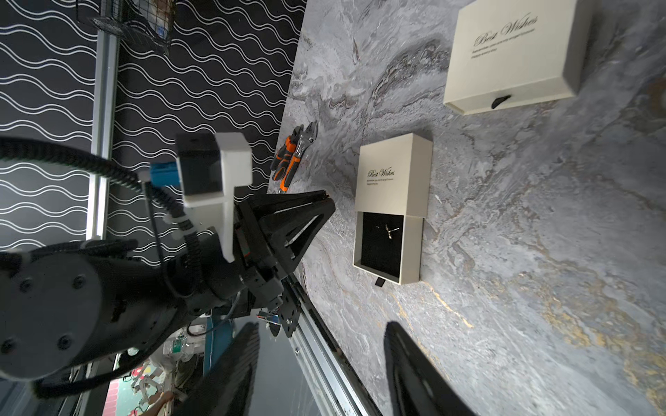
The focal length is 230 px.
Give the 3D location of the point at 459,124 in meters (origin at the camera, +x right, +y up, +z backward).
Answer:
(0.137, 0.073, -0.233)

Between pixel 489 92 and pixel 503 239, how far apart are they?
110 mm

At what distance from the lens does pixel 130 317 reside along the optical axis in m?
0.15

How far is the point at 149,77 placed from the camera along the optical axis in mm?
549

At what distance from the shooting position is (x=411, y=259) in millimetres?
244

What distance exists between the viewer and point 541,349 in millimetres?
165

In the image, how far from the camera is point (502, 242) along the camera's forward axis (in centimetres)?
19.1

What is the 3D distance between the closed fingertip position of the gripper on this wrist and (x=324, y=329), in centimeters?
33.8

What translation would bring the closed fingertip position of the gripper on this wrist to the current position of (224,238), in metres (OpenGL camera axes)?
(-0.082, 0.023, -0.098)

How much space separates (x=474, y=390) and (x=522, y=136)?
20.1 cm

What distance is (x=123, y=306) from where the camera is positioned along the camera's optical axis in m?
0.15

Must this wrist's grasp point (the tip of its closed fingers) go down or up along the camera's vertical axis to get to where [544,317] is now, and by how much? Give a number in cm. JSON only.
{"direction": "down", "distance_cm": 2.6}

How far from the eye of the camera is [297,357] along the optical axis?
0.43 metres

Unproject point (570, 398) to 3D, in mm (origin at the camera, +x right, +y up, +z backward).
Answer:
(162, -119, -152)

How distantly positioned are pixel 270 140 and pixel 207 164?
0.60 m

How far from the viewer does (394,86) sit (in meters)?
0.31

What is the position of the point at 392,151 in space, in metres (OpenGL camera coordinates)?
(0.077, 0.053, -0.256)

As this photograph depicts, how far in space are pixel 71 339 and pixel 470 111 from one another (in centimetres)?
33.5

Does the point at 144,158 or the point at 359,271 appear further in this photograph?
the point at 144,158

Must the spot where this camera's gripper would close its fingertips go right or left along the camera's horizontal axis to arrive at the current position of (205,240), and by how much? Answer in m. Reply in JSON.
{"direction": "left", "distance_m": 0.098}

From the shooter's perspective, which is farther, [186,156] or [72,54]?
[72,54]

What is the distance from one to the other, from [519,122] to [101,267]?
314mm

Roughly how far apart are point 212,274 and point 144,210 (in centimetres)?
56.8

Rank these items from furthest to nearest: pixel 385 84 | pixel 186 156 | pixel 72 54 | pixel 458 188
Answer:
1. pixel 72 54
2. pixel 385 84
3. pixel 458 188
4. pixel 186 156

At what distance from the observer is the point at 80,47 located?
1.564 ft

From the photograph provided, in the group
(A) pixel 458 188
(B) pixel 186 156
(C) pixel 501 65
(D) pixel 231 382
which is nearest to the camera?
(D) pixel 231 382

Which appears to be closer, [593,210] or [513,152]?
[593,210]
